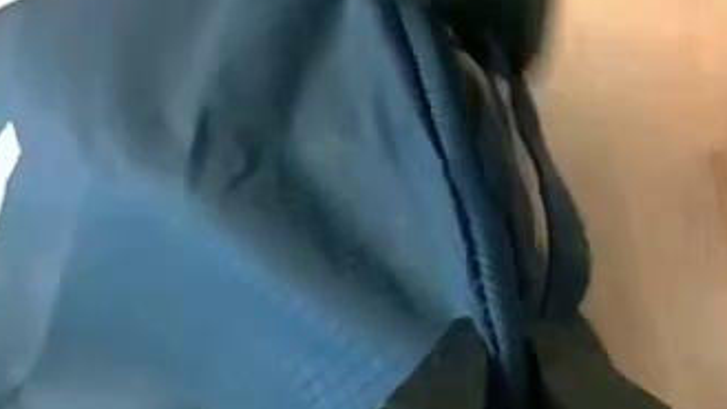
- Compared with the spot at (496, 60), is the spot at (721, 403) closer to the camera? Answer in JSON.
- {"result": false}
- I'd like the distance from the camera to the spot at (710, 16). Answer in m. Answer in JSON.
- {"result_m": 0.222}
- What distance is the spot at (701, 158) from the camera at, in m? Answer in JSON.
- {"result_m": 0.211}
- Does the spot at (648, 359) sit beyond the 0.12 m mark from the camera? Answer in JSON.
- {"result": true}
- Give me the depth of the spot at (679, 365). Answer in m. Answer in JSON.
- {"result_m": 0.198}
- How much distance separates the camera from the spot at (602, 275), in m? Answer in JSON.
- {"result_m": 0.216}
